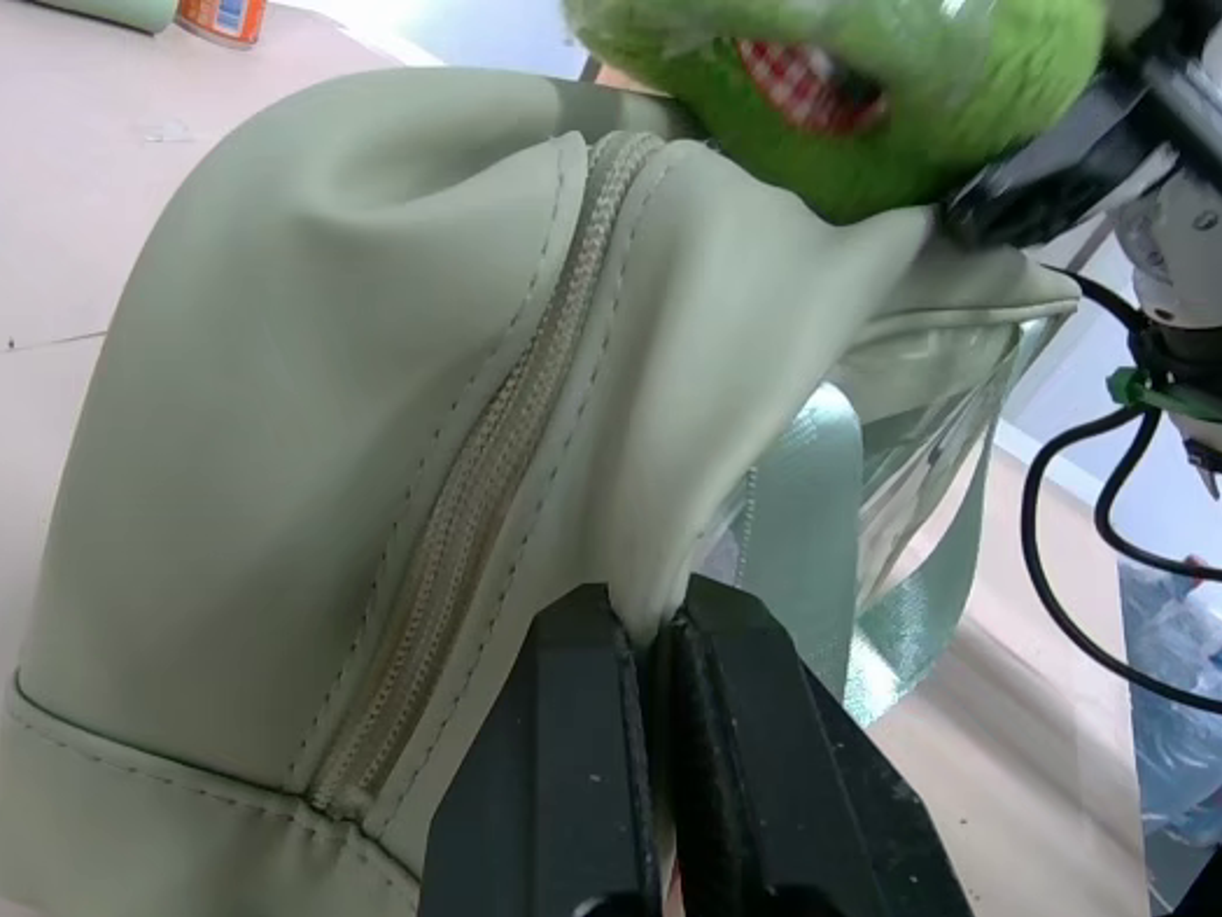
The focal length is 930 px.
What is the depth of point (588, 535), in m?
0.101
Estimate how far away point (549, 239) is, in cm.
10.3
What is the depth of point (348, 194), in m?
0.106
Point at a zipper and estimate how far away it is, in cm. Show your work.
Position in the image: (448, 561)
Edges: (338, 814), (637, 135)
Apparent size = sqrt((637 - 338)^2 + (814 - 135)^2) = 742 px
Real size ≈ 9.1 cm
Depth = focal length * real size / apparent size = 930 * 9.1 / 742 = 11.4 cm
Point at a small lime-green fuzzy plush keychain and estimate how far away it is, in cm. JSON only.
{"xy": [864, 106], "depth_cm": 12.8}
